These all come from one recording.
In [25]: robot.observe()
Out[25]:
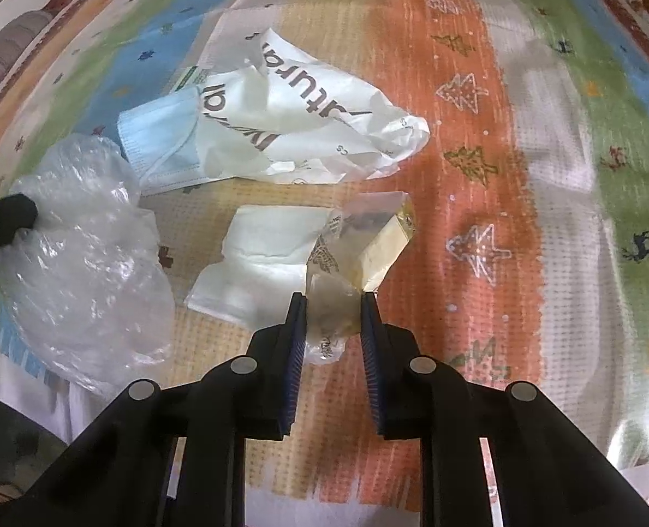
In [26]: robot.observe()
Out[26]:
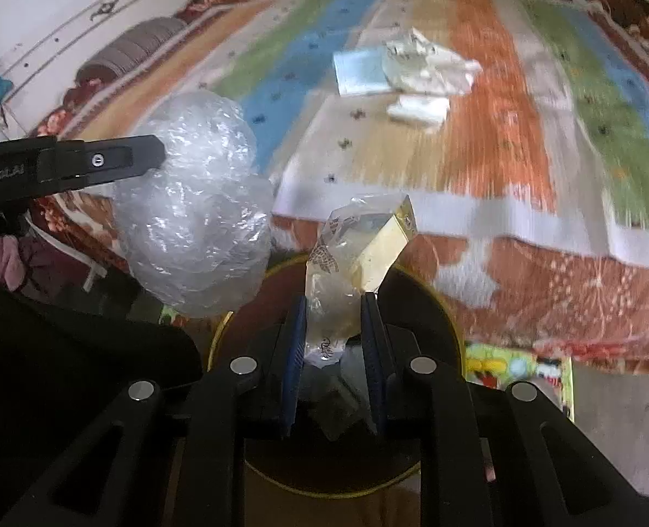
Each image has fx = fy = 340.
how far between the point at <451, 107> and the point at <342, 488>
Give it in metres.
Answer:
0.430
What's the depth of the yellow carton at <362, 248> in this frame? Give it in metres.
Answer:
0.132
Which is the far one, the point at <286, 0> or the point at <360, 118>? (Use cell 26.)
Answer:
point at <286, 0>
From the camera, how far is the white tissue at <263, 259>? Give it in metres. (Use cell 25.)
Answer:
0.173
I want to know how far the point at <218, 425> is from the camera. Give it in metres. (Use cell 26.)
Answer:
0.064
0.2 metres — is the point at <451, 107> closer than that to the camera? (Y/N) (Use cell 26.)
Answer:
N
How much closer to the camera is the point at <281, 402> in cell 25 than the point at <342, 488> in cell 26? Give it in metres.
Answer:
0.172
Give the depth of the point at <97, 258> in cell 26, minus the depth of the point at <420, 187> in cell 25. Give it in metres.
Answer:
0.554
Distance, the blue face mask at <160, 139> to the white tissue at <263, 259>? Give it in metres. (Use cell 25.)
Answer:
0.112
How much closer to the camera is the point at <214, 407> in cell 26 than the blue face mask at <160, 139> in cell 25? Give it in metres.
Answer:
0.124
